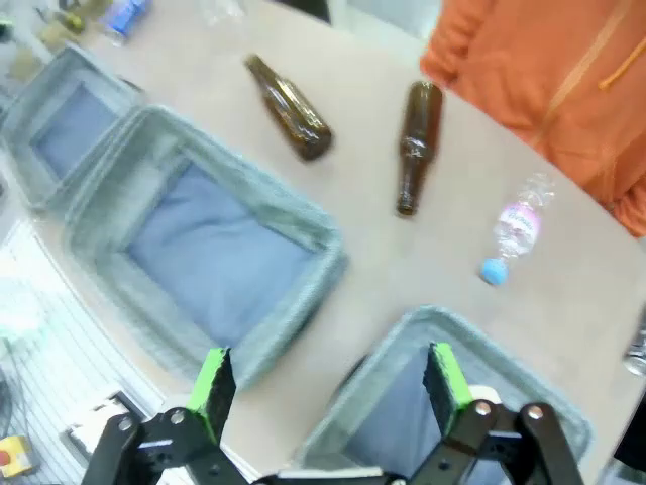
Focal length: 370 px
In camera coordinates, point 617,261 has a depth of 16.6 in.
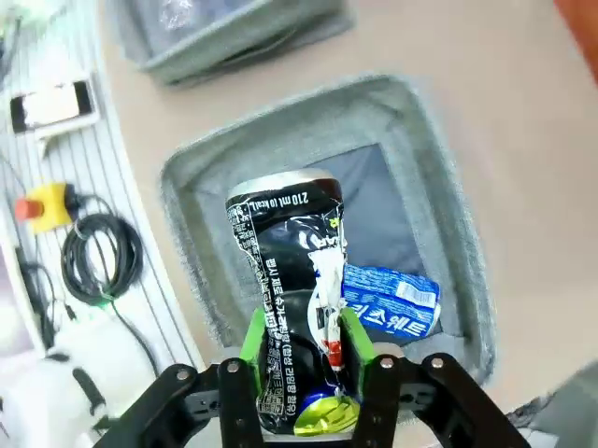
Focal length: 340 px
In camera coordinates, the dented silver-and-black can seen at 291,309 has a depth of 4.8 in.
